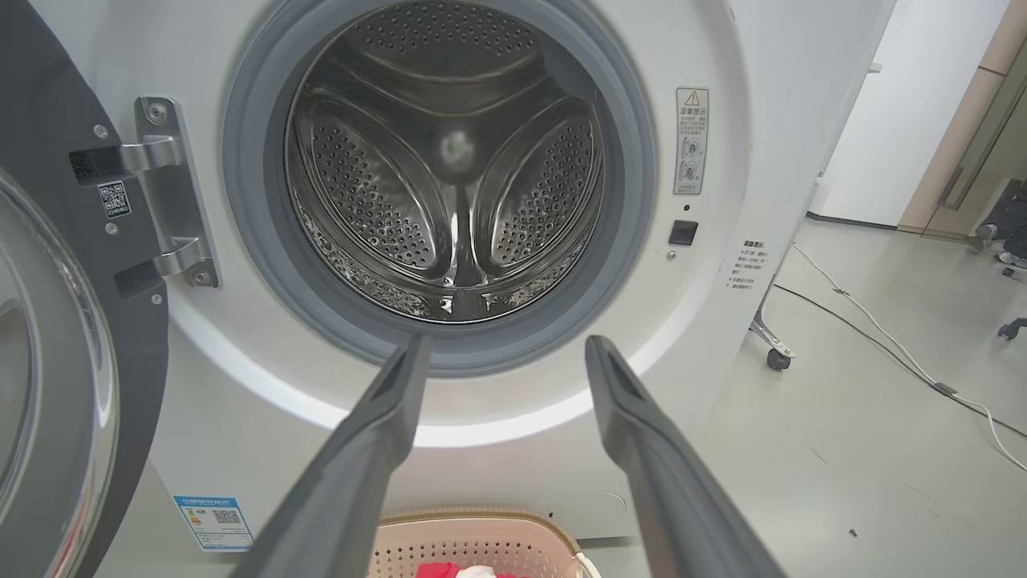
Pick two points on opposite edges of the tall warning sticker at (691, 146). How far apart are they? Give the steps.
Physical size ~ 8.0 cm
Edges: (690, 195), (693, 89)
Apparent size = sqrt((693 - 690)**2 + (195 - 89)**2) = 106 px
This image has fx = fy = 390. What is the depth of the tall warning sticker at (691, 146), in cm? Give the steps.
Distance from the camera = focal length * physical size / apparent size = 390 * 8.0 / 106 = 29.4 cm
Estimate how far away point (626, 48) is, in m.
0.27
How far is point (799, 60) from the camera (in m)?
0.27
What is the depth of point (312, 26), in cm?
24.2
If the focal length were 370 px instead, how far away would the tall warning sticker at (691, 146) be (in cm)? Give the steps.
Distance from the camera = focal length * physical size / apparent size = 370 * 8.0 / 106 = 27.9 cm
